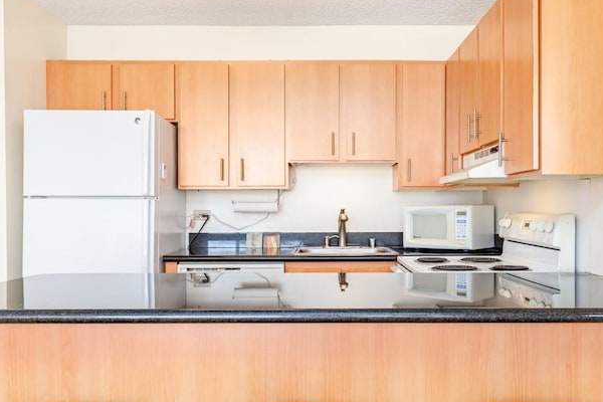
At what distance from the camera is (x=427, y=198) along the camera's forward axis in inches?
126

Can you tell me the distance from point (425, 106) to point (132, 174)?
1.93 m

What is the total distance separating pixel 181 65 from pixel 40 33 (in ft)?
3.04

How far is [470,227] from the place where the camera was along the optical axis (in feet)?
8.91

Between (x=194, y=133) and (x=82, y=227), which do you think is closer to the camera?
(x=82, y=227)

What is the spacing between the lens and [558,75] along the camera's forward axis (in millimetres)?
1582

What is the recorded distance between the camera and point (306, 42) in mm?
3133

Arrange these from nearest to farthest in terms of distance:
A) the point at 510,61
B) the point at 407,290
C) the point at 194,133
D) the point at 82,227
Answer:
the point at 407,290, the point at 510,61, the point at 82,227, the point at 194,133

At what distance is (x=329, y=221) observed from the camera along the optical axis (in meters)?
3.21

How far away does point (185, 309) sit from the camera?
1.00 metres

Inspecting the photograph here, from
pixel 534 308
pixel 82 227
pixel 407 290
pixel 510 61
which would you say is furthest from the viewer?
pixel 82 227

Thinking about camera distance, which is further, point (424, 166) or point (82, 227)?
point (424, 166)

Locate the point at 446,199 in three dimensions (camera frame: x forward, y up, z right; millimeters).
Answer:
(3210, 11, 1104)

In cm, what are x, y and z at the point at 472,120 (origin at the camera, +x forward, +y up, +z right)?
(233, 45, 94)

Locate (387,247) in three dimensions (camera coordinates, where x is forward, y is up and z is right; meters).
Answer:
(3.13, -0.35, 0.64)

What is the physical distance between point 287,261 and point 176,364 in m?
1.50

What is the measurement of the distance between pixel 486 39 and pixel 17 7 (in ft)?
8.90

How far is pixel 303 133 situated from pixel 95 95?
1.41 metres

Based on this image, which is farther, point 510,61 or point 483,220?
point 483,220

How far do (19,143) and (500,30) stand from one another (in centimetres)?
274

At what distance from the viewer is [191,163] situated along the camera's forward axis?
2878 millimetres

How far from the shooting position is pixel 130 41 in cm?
313

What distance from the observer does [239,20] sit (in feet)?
9.92
